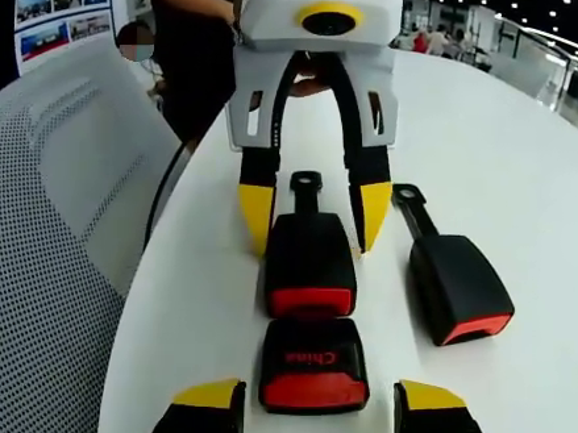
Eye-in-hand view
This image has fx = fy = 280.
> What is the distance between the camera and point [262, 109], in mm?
152 millimetres.
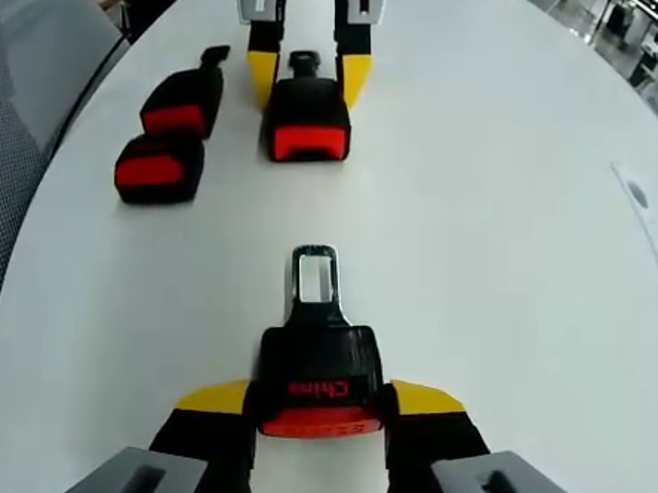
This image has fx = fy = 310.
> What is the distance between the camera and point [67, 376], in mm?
115 millimetres.
